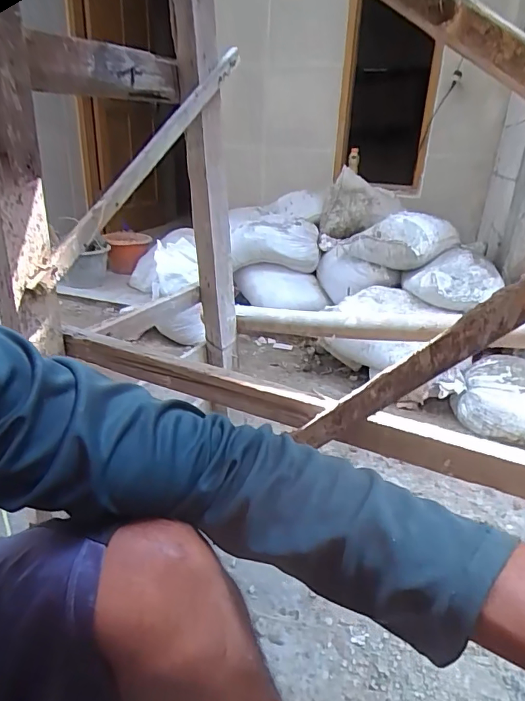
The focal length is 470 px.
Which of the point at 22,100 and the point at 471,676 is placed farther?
the point at 471,676

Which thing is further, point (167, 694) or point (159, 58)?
point (159, 58)

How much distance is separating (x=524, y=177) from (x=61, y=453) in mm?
1702

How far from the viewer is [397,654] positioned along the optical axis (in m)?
0.816

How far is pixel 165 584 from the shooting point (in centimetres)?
28.4

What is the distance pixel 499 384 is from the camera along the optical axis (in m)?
1.411

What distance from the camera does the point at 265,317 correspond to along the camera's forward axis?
3.492 ft

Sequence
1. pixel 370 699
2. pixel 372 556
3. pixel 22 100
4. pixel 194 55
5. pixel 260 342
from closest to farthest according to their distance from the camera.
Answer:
pixel 372 556 → pixel 22 100 → pixel 370 699 → pixel 194 55 → pixel 260 342

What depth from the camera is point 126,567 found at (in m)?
0.285

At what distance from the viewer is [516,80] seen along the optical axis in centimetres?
69.6

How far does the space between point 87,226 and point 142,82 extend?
31.4 centimetres

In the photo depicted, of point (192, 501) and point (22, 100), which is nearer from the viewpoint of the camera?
point (192, 501)

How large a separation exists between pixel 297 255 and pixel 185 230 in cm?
72.8

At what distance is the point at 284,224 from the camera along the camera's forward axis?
6.411 ft

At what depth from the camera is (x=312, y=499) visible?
0.291 metres

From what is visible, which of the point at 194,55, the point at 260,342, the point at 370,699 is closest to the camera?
the point at 370,699

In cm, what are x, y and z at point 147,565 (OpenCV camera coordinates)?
(-7.0, 13.0, 28.7)

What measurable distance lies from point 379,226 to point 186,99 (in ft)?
3.442

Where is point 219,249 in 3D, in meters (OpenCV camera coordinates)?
(-0.092, -0.214, 1.008)

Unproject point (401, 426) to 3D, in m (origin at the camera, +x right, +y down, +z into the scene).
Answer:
(0.146, 0.079, 0.497)

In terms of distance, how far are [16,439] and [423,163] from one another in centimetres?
245.2

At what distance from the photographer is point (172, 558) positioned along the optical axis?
0.292 metres

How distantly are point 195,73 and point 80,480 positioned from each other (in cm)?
79.6
